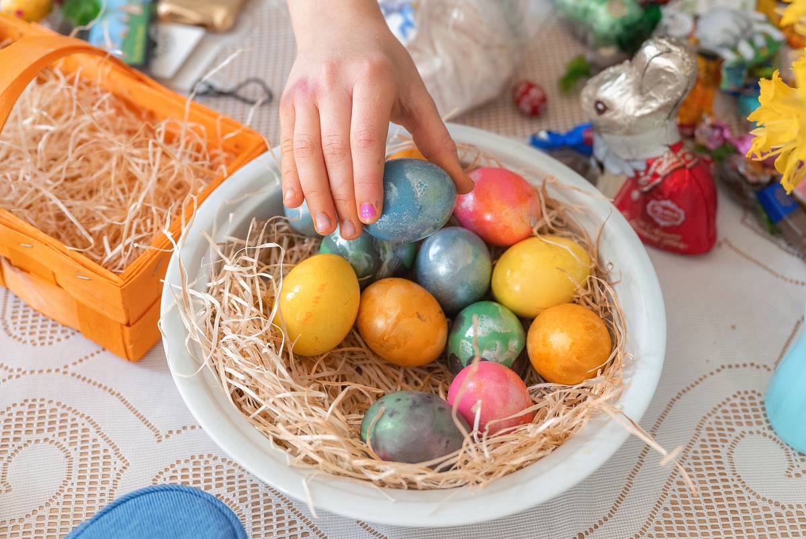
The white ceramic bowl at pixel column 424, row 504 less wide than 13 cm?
nope
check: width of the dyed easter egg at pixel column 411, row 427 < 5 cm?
yep
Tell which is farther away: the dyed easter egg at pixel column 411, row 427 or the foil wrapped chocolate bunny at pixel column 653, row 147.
the foil wrapped chocolate bunny
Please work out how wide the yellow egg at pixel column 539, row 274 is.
around 4.0 cm
